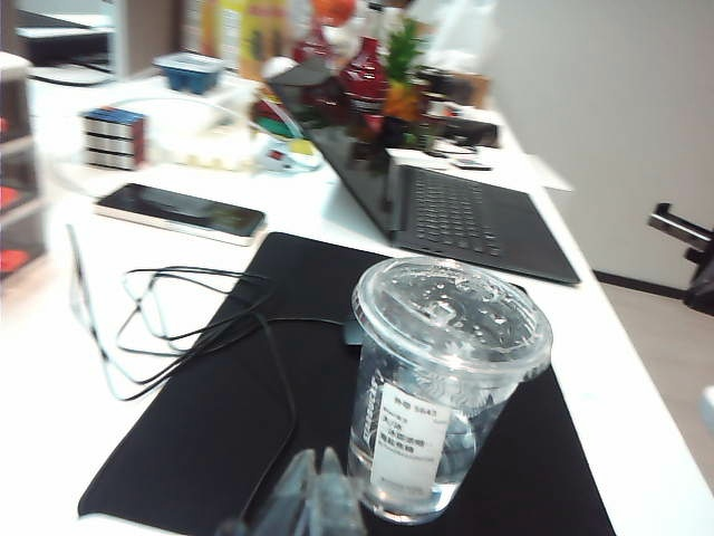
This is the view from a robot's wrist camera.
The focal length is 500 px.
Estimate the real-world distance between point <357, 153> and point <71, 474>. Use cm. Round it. 47 centimetres
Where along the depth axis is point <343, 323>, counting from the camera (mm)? 419 millimetres
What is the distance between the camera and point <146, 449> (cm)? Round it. 28 centimetres
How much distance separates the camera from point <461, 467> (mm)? 255 millimetres
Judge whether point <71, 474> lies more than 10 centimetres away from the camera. yes
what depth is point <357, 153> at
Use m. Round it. 0.63 metres
